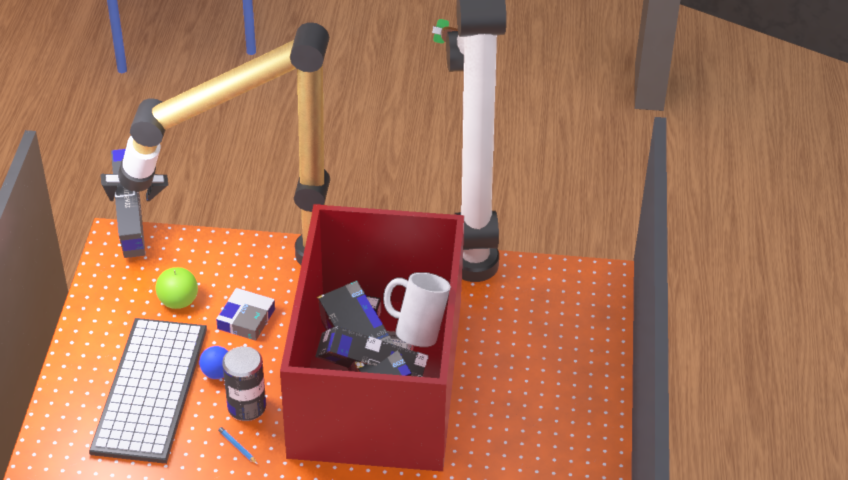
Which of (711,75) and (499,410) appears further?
(711,75)

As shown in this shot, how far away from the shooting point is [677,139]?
460.0cm

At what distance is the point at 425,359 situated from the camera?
268.3cm

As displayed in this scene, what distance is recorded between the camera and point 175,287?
9.501ft

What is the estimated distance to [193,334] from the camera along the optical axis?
2878mm

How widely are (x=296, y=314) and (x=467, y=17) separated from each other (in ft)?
1.82

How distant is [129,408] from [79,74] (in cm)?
220.9

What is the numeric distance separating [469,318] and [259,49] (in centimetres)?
212.8

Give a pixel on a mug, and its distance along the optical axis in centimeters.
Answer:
(419,308), 266.5 centimeters

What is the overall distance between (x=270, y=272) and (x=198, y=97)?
417 mm

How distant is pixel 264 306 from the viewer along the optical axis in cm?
291.3

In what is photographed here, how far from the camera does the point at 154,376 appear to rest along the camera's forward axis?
2.81 metres

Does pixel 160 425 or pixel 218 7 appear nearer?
pixel 160 425

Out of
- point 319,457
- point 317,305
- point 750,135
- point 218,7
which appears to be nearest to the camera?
point 319,457

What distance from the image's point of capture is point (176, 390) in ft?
9.14

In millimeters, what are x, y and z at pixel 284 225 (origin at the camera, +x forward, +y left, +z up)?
(4333, 368, 38)

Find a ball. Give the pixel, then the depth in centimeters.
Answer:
(213, 362), 278.9 centimeters

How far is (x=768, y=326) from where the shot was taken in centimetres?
410.1

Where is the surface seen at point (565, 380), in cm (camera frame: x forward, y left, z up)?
(283.7, -24.4, -24.3)
